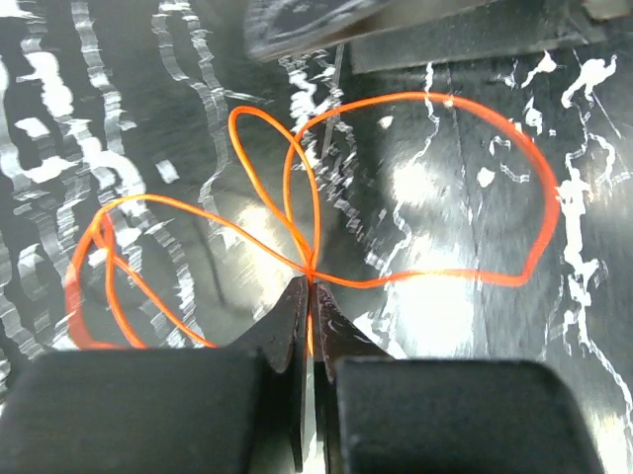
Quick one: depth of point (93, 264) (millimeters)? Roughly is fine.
194
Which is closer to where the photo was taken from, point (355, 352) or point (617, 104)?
point (355, 352)
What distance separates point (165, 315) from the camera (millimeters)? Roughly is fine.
196
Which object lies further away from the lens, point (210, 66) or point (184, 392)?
point (210, 66)
